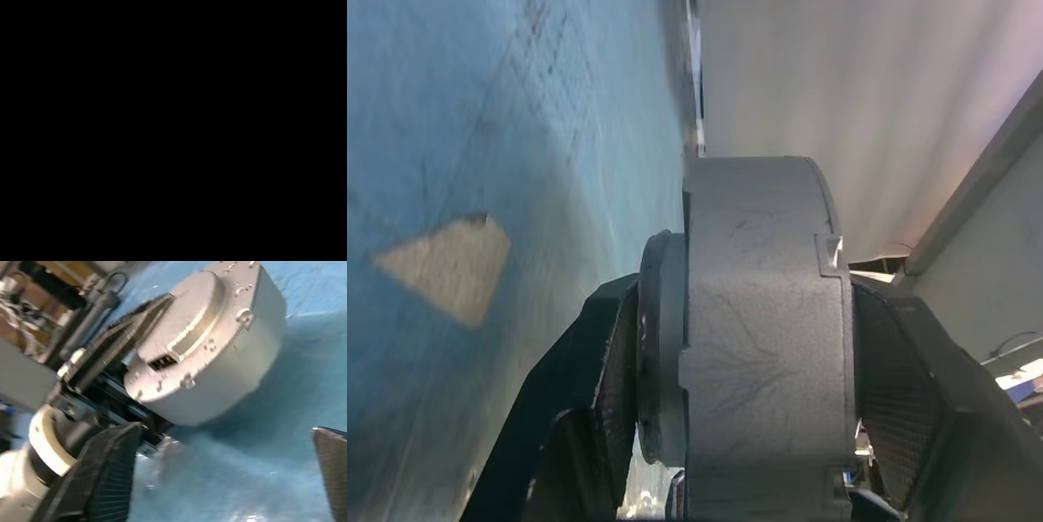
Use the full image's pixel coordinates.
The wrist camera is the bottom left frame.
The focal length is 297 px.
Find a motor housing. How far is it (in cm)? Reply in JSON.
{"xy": [207, 341], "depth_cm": 12.0}
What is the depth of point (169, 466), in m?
0.213
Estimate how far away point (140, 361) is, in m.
0.157
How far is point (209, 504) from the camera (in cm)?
16.9
